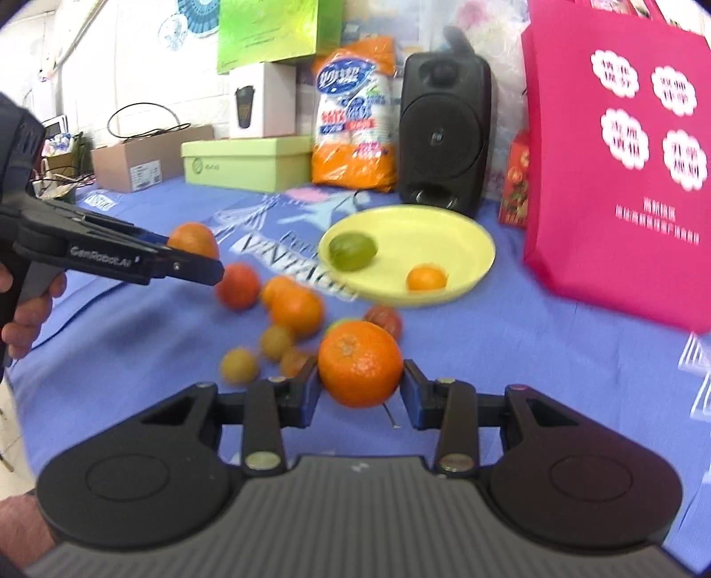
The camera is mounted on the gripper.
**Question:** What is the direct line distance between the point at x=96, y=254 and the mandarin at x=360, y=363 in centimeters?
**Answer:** 14.0 cm

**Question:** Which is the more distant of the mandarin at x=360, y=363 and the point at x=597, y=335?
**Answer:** The point at x=597, y=335

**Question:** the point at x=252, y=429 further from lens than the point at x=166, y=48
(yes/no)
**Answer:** No

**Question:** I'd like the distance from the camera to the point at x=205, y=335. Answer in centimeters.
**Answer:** 24.7 cm

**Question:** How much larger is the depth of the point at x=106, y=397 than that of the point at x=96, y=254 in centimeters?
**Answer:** 5.3 cm

